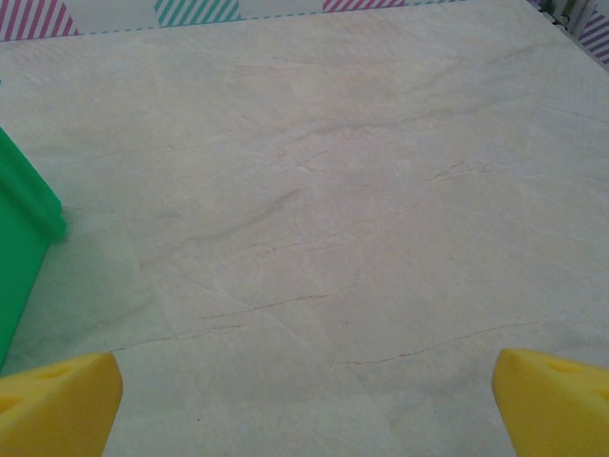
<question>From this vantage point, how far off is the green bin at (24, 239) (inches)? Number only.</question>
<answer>7.0</answer>
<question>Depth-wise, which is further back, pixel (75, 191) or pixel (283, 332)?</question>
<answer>pixel (75, 191)</answer>
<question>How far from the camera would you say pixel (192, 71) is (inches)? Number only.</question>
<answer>12.3</answer>
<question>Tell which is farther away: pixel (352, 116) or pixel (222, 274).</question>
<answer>pixel (352, 116)</answer>
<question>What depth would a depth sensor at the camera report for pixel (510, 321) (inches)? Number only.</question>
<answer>6.4</answer>
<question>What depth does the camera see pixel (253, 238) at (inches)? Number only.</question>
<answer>7.8</answer>
